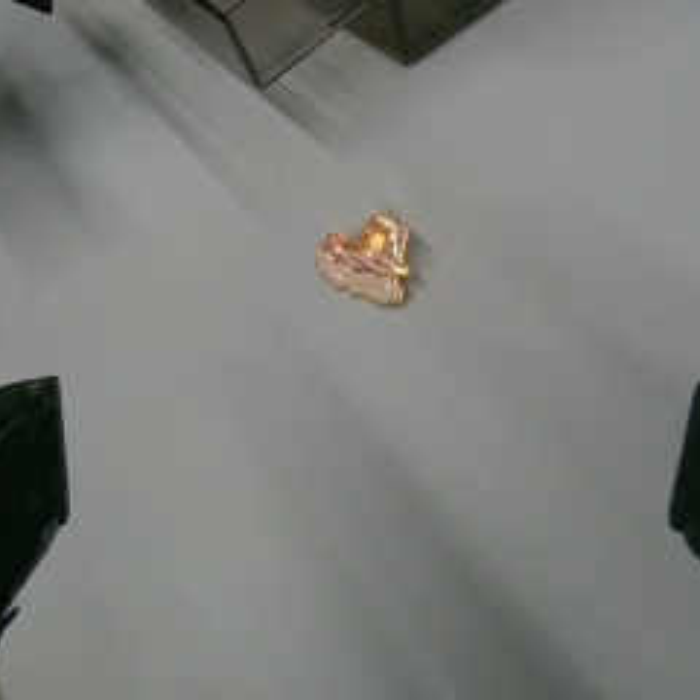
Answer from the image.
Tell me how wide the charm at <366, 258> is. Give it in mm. 32
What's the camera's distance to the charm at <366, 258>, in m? 0.215
